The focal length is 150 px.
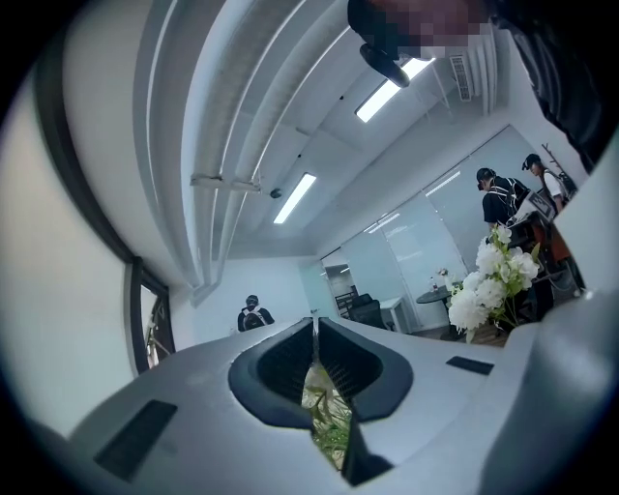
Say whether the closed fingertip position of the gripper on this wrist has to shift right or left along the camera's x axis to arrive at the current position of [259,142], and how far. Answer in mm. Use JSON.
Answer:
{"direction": "left", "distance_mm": 259}

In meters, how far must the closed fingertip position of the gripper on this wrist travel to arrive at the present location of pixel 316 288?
3.651

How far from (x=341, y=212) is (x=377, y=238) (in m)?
1.055

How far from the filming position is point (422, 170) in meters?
2.024

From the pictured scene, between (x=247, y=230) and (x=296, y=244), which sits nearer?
(x=247, y=230)

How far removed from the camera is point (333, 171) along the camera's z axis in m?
2.617

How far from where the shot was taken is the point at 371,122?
1.782 m

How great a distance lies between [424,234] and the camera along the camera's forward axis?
2.213m

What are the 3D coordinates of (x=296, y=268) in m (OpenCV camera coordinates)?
(-0.371, 0.565, 3.594)

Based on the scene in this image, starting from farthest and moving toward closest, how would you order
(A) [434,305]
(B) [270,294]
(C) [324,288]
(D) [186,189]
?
(C) [324,288]
(B) [270,294]
(A) [434,305]
(D) [186,189]

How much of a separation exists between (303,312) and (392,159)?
3.711 m

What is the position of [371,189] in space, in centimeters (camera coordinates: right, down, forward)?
(125.9, -116.3, 280.2)

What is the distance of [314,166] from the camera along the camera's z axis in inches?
94.62

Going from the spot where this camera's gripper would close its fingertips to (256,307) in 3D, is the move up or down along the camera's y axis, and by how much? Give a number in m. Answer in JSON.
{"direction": "down", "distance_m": 0.871}

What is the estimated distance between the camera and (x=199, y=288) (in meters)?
2.231

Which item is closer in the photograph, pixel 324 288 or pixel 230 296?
pixel 230 296

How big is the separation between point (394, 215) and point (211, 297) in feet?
12.523

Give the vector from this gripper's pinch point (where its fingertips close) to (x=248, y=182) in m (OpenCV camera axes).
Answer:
(-0.389, -0.437, 0.689)

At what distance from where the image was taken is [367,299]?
2.217 metres

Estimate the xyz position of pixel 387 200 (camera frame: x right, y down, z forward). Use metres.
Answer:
(1.488, -0.886, 2.606)

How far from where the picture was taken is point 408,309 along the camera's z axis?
7.743ft

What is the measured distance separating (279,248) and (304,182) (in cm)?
203.0

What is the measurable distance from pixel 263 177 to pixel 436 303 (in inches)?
142.45

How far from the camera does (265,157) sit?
5.959 feet

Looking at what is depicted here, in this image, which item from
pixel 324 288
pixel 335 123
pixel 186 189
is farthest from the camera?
pixel 324 288

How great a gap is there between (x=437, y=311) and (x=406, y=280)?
2.640 ft

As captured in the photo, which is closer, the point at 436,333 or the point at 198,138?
the point at 198,138
